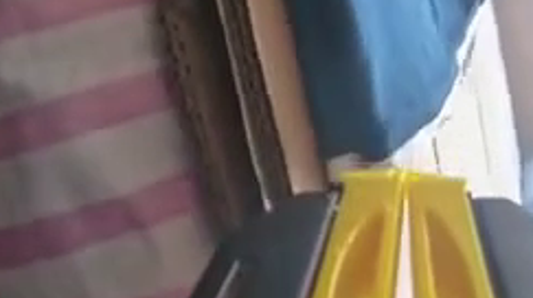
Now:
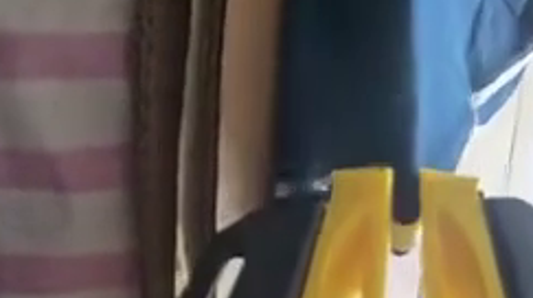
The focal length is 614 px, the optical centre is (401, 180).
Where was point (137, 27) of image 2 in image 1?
[170, 58]
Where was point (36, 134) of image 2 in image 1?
[104, 184]
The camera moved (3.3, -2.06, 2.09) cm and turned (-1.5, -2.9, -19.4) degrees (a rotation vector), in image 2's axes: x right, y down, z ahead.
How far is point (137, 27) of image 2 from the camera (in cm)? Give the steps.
Match in image 1: (170, 58)
Lens distortion: too large to triangulate
Depth ≈ 18.2 cm
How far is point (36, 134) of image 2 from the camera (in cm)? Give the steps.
Match in image 1: (104, 184)
Lens distortion: too large to triangulate
Depth ≈ 17.8 cm
